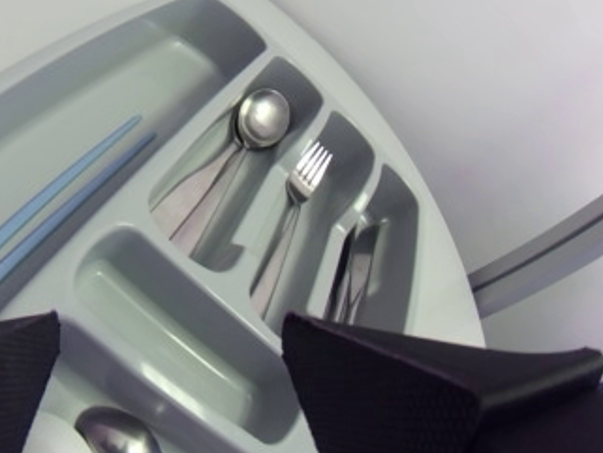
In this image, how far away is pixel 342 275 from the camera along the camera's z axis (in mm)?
332

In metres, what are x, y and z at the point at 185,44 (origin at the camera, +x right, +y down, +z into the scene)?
(-0.095, -0.161, 0.340)

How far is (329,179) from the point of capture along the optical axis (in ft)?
1.238

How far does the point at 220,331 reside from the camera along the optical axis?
0.647 feet

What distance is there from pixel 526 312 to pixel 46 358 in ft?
3.290

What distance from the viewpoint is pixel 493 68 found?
60.7 cm

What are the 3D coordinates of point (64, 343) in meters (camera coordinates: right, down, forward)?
(-0.091, 0.048, 0.145)

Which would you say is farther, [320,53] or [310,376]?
[320,53]

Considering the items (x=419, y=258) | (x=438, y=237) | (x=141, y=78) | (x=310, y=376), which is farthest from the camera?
(x=438, y=237)

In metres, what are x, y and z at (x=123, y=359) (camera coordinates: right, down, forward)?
(-0.065, 0.052, 0.147)

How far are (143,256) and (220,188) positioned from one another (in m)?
0.109

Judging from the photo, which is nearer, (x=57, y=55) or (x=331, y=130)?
(x=57, y=55)

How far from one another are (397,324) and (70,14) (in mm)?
340

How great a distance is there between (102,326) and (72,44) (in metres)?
0.151

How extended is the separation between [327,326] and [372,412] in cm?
2.5

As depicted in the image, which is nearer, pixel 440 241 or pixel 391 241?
pixel 391 241

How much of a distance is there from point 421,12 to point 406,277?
0.445 m

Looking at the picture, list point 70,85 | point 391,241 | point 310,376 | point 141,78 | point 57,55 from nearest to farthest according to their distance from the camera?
1. point 310,376
2. point 57,55
3. point 70,85
4. point 141,78
5. point 391,241

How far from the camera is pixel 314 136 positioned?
32.0cm

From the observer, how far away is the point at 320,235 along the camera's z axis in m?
0.323

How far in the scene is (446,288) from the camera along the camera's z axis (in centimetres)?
50.2

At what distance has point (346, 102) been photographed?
55.1cm

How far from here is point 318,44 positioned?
0.606 m
